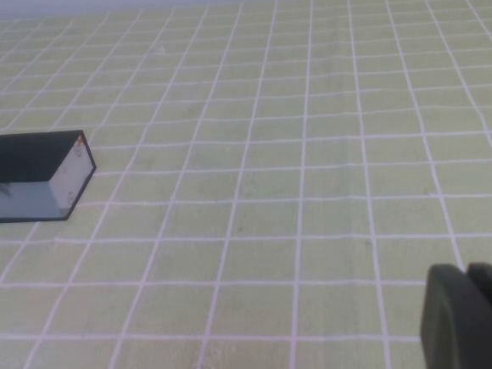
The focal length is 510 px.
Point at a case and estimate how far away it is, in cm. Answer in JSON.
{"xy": [42, 176], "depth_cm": 36.6}
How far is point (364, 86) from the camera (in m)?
0.508
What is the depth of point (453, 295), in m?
0.098
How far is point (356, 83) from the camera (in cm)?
51.4
